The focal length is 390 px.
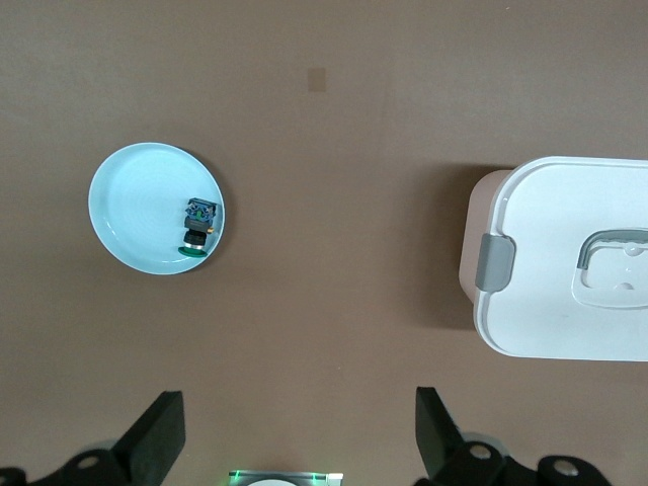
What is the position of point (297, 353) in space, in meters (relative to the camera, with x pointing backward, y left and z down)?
(-0.624, 0.048, 0.169)

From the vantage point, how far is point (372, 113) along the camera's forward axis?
533mm

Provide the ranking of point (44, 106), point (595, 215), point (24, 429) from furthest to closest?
point (24, 429)
point (44, 106)
point (595, 215)

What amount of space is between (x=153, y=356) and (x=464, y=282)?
0.490 metres

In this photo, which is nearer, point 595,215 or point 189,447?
point 595,215

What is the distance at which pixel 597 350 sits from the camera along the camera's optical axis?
46.9cm

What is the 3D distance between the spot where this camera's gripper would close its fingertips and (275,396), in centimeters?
51.7

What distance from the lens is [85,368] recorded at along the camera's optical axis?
2.027 ft

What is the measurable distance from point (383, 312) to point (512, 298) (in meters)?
0.211

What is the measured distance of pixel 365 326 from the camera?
0.616 metres

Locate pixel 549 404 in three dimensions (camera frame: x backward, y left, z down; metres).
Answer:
(-0.667, -0.380, 0.269)

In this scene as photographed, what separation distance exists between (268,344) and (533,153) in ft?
1.588

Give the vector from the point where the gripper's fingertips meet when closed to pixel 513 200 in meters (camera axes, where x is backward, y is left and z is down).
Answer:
(-0.252, -0.209, -0.112)

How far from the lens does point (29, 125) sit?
521mm

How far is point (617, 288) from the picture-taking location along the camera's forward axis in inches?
17.57

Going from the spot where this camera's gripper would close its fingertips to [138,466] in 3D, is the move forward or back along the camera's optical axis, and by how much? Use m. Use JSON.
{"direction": "back", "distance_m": 0.050}

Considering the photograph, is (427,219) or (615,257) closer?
(615,257)

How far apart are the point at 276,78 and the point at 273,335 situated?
1.228ft

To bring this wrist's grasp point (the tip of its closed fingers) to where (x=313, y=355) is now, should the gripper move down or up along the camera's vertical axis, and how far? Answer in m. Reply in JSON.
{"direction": "down", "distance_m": 0.111}

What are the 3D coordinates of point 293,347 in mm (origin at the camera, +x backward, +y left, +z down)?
(-621, 54, 159)

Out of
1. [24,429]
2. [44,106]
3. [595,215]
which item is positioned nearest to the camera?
[595,215]

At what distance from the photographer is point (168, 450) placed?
135mm

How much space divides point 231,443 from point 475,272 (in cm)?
50.1

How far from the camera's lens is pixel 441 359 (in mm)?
636

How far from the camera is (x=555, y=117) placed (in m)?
0.543

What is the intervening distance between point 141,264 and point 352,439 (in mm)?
450
